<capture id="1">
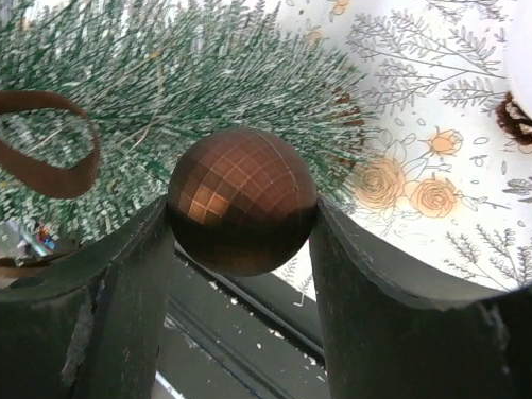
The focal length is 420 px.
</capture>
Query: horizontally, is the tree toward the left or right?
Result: left
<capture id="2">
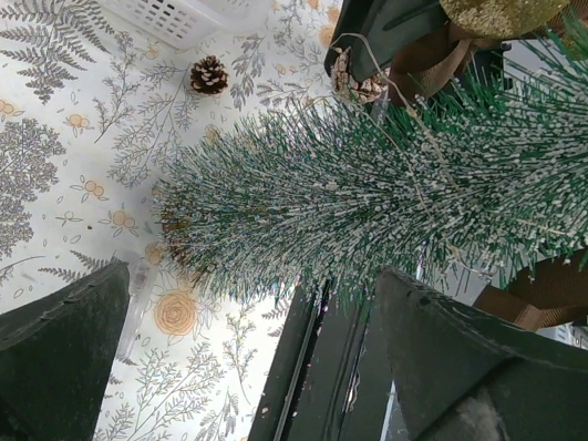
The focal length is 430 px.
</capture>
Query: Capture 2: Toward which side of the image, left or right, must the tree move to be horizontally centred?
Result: left
